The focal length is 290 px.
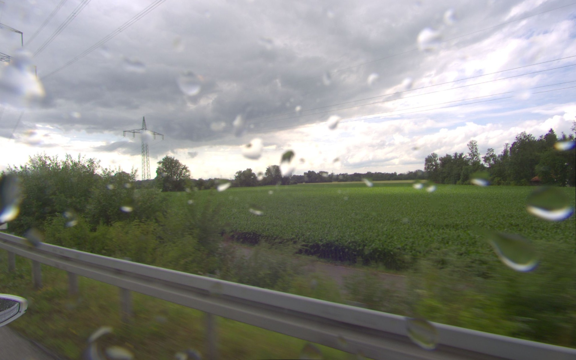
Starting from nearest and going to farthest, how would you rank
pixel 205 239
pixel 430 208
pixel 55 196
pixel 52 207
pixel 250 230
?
pixel 205 239 < pixel 55 196 < pixel 52 207 < pixel 250 230 < pixel 430 208

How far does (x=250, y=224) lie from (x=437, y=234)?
60.2 ft

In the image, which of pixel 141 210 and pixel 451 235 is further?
pixel 451 235

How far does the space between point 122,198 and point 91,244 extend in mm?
3754

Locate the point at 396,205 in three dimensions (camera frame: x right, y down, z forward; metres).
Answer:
(17.69, 3.10, 48.34)

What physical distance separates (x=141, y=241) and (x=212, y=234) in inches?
103

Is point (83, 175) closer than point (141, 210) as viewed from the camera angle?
No

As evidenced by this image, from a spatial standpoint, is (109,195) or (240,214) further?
(240,214)

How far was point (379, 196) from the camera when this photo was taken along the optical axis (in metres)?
75.1

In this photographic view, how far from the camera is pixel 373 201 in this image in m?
59.7

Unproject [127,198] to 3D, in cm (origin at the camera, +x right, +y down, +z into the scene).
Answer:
(-716, 55, 1308)

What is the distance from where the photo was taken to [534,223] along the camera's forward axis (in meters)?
28.6

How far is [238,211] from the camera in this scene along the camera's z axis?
45936 millimetres

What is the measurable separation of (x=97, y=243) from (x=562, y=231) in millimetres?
31188

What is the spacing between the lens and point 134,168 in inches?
568

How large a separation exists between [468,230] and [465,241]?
726 cm

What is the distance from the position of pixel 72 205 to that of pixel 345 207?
40.4m

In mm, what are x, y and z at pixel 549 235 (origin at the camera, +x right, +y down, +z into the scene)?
(20263, 3717, 22838)

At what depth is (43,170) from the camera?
1389 cm

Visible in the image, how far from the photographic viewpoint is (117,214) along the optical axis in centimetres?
1347

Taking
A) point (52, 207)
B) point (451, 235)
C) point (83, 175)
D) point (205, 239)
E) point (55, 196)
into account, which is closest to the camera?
point (205, 239)

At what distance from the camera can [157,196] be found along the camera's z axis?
49.8 ft

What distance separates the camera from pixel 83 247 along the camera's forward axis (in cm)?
1063
